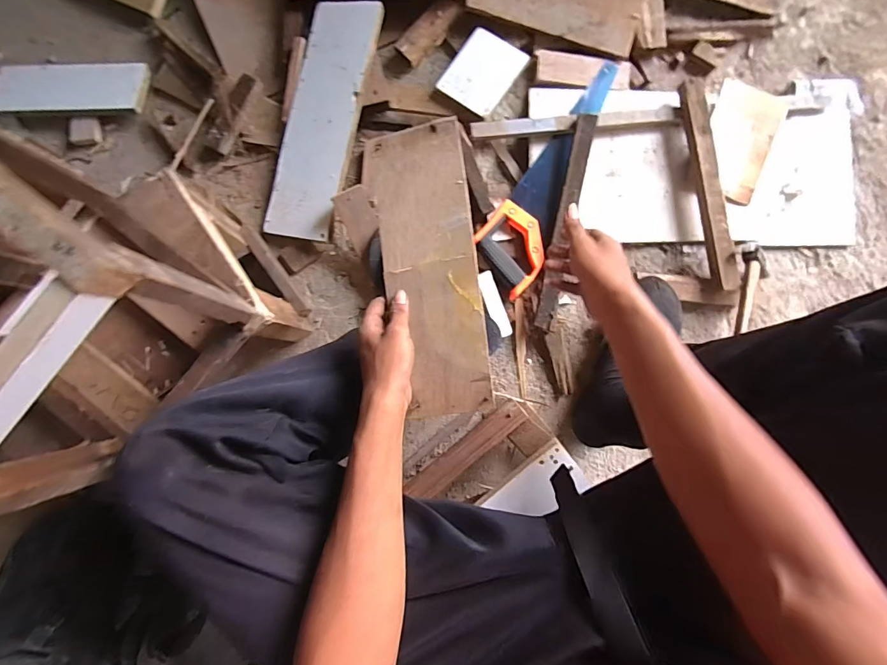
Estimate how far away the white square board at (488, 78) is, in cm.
74.3
